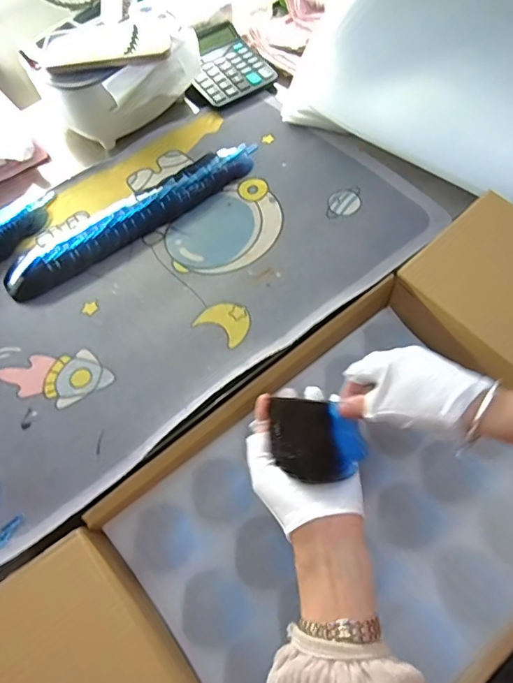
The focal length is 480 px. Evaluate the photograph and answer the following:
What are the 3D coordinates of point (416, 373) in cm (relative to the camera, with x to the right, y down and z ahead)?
(12.5, 2.5, 37.4)

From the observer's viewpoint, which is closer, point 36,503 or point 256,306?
point 36,503

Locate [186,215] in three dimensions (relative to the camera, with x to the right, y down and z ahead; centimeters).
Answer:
(-8.8, -15.8, 60.1)

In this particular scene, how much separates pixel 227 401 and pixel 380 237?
0.874ft

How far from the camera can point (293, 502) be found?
368mm

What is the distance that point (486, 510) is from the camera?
1.534 ft

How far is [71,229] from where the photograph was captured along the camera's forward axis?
60.7 cm

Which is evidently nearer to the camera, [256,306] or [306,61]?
[256,306]

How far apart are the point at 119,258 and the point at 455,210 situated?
15.89 inches

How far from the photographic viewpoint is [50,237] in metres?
0.602

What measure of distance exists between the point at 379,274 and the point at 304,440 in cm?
23.2

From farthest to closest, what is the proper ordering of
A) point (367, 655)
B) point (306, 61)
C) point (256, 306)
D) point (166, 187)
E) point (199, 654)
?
point (306, 61)
point (166, 187)
point (256, 306)
point (199, 654)
point (367, 655)

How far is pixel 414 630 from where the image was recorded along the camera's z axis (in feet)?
1.373

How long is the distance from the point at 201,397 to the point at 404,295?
25.7 centimetres

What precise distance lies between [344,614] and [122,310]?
1.215 feet

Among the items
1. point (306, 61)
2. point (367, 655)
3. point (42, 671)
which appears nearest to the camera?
point (367, 655)

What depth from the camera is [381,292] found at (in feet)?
1.769

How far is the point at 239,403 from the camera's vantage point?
491 mm

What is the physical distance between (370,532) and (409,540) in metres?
0.038

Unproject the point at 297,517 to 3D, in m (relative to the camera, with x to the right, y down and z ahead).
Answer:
(0.031, 0.134, 0.363)

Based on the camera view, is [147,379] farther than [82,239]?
No

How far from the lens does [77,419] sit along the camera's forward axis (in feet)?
1.585

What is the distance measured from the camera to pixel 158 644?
1.310 ft
